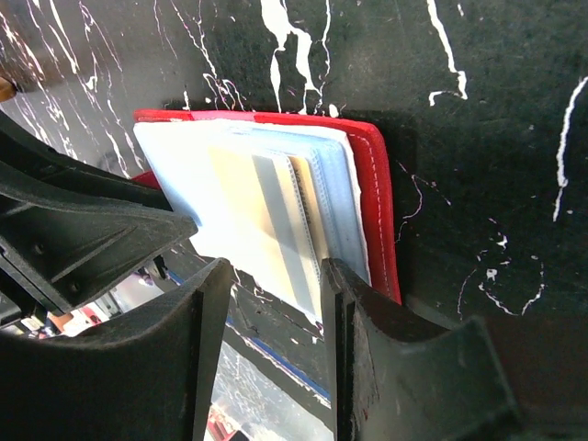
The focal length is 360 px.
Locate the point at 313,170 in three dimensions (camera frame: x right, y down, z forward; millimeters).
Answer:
(6, -18, 122)

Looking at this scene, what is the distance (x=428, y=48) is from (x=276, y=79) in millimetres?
58

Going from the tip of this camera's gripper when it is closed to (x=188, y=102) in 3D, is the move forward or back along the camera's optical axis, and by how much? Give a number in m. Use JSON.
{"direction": "forward", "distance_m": 0.028}

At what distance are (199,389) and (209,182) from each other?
0.101 m

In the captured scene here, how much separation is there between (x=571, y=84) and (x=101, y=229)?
19.9cm

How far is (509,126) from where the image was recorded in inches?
3.44

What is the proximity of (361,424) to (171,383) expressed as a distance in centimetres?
4.6

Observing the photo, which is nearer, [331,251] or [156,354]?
[156,354]

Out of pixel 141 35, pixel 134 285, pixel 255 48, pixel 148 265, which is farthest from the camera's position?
pixel 134 285

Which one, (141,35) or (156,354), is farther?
(141,35)

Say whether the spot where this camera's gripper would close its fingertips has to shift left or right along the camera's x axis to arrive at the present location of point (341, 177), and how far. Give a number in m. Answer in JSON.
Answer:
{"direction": "right", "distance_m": 0.023}

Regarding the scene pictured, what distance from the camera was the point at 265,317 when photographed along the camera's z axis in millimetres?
265

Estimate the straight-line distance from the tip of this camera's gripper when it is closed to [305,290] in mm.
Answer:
29

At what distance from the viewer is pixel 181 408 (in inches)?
3.33

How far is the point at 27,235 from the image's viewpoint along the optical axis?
0.171m

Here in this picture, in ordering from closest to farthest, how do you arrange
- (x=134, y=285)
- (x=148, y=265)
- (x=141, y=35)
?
(x=141, y=35) < (x=148, y=265) < (x=134, y=285)

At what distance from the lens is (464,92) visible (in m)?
0.090

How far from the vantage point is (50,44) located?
26.2cm

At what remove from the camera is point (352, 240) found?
0.133 metres

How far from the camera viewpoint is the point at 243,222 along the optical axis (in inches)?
6.89

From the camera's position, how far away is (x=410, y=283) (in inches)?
5.51

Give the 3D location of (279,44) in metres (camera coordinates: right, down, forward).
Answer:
(-0.005, -0.061, 0.121)

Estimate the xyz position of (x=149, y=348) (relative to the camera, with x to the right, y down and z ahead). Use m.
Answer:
(-0.027, 0.023, 0.066)

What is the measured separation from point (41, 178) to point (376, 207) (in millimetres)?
174

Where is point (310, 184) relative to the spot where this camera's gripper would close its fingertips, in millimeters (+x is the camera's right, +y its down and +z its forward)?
(13, -31, -23)

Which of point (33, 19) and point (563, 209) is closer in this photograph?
point (563, 209)

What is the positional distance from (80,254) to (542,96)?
0.204 metres
